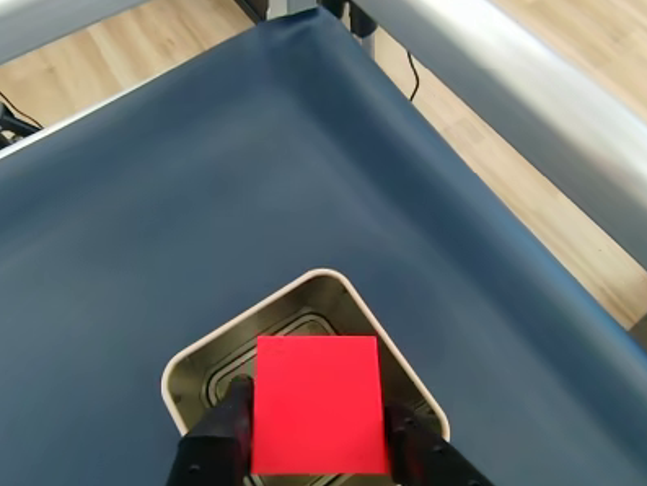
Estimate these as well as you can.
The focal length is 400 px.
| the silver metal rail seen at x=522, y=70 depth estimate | 7.1 inches. |
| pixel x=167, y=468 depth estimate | 7.5 inches. |
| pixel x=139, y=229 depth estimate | 9.0 inches. |
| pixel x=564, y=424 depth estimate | 8.4 inches. |
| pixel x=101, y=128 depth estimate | 9.6 inches. |
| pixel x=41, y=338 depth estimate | 8.1 inches. |
